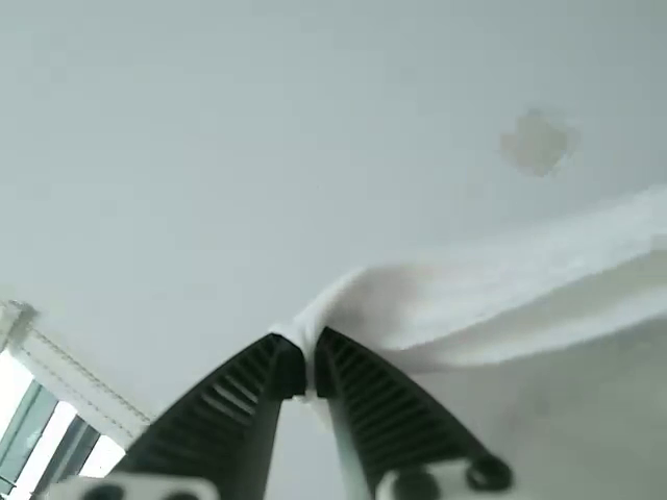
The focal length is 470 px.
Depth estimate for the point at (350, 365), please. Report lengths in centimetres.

11.1cm

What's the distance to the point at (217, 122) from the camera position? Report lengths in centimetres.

56.4cm

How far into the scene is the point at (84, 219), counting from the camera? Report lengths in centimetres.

61.4cm

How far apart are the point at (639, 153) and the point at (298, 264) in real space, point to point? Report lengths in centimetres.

36.4cm

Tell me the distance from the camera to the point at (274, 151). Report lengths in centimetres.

54.9cm

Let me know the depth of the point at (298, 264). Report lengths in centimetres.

54.4cm

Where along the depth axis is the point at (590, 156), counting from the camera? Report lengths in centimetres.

46.8cm

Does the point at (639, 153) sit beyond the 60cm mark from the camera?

no

